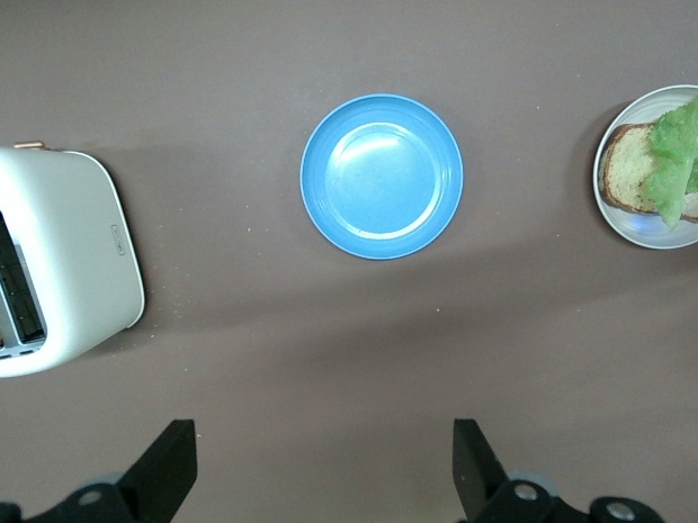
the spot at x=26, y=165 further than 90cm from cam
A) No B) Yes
A
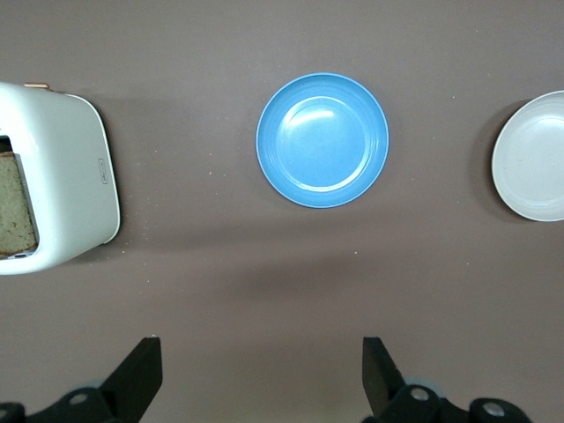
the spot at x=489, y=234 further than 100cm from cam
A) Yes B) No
B
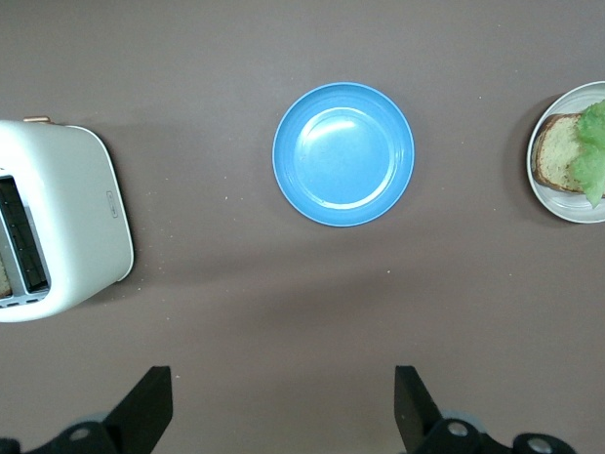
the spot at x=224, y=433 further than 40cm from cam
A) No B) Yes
B
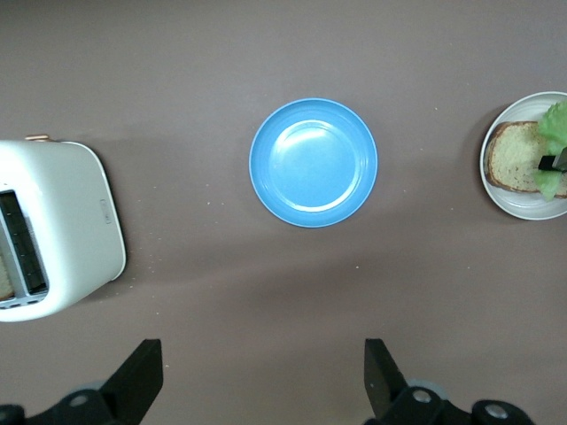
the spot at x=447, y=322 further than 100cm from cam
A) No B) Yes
A
